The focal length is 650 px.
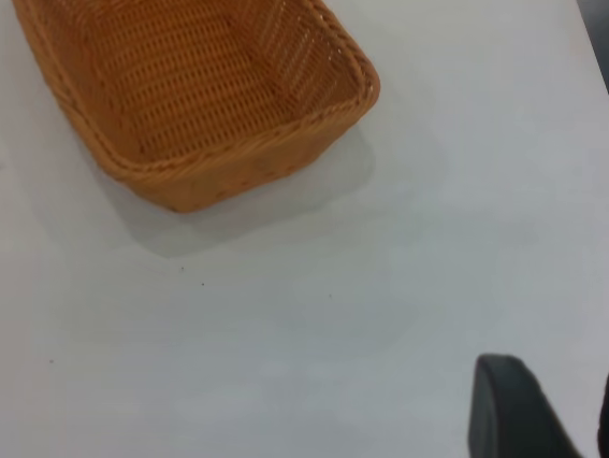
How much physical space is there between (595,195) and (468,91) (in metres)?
0.136

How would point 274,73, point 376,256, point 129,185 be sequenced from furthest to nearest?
point 274,73 > point 376,256 > point 129,185

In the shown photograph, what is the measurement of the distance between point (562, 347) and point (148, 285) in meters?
0.287

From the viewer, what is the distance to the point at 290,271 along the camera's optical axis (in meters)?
0.469

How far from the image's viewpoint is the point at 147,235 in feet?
1.576

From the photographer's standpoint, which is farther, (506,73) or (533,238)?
(506,73)

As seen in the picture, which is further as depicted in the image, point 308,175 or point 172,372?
point 308,175

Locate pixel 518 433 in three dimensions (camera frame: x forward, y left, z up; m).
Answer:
(0.094, -0.031, -0.029)

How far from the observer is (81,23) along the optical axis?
0.571 meters

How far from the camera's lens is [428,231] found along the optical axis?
49.2cm

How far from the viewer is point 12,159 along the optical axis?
0.511 m

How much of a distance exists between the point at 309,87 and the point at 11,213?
0.805 feet

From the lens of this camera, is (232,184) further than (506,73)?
No

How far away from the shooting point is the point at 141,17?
23.28 inches

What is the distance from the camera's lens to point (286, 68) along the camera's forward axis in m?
0.544

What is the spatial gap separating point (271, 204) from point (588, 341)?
24.4cm

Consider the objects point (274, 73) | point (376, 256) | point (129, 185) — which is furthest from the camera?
point (274, 73)

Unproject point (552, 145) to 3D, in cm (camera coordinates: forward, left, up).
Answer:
(54.1, -20.3, 6.8)

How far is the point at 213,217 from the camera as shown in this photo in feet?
1.611

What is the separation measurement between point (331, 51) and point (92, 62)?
20.9 cm

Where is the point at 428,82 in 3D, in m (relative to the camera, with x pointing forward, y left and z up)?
(0.574, -0.108, 0.128)

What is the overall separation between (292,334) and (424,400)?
96mm

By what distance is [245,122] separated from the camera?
53.6 centimetres
